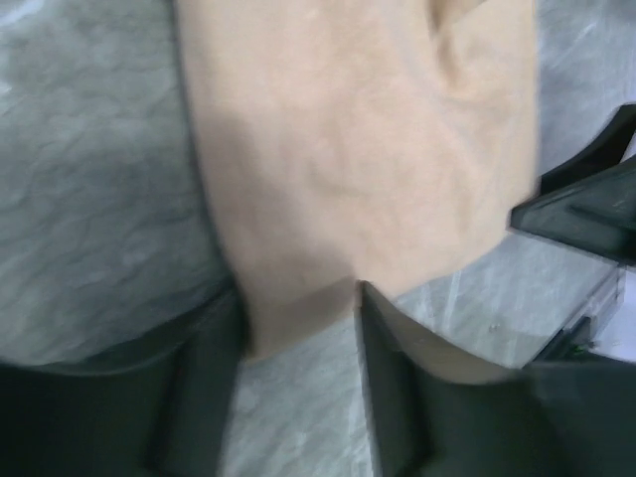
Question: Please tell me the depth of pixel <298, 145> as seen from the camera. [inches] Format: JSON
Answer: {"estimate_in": 5.1}

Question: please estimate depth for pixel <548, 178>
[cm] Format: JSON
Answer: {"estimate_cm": 27.1}

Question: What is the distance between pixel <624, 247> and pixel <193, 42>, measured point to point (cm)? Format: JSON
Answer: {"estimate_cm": 26.3}

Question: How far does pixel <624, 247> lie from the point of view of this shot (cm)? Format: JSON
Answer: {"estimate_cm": 23.6}

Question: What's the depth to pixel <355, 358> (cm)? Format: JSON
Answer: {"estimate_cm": 20.5}

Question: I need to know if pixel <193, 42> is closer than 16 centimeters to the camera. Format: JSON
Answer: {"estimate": true}

